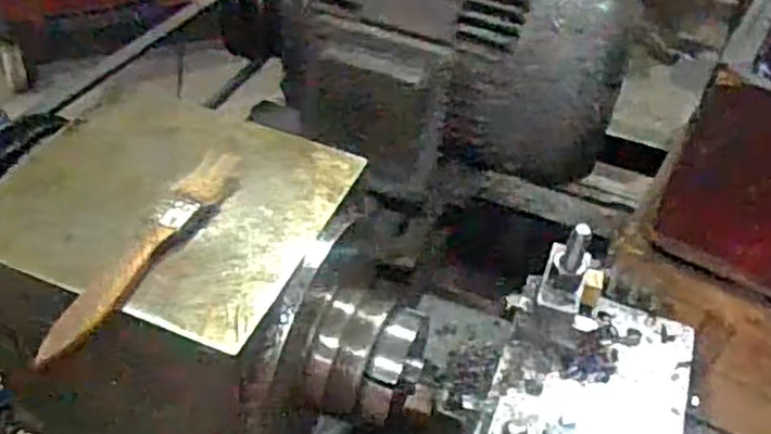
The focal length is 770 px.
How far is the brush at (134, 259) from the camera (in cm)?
38.1
